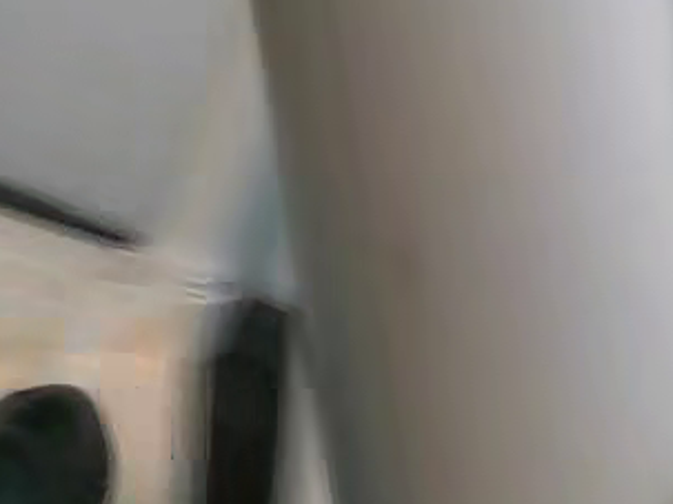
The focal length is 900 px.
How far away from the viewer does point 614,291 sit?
68 mm

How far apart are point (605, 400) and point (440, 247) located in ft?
0.054

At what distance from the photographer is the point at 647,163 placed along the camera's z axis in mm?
70

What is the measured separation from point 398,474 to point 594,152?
0.028m

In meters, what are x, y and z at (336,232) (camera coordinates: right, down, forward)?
(0.000, -0.002, 0.070)

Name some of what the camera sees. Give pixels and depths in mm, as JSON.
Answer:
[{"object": "leg", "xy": [500, 305], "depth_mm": 66}]

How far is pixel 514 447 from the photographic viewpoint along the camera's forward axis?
0.220ft

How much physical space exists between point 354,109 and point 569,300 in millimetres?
21

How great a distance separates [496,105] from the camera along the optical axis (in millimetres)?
65

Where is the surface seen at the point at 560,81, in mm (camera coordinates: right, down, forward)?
(16, -12, 66)

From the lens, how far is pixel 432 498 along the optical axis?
6.9cm

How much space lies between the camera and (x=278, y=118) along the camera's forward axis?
76 mm

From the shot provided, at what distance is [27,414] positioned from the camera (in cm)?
8.6

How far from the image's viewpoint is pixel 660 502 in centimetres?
6.9
